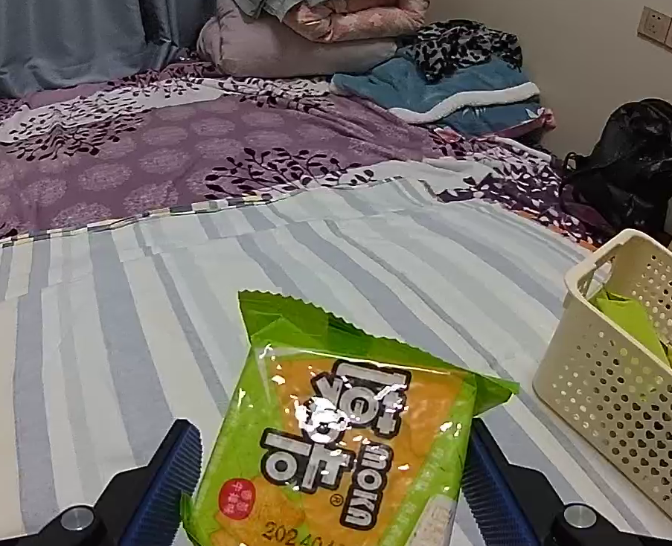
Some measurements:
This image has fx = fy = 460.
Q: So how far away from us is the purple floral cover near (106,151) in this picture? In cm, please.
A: Around 80.4 cm.
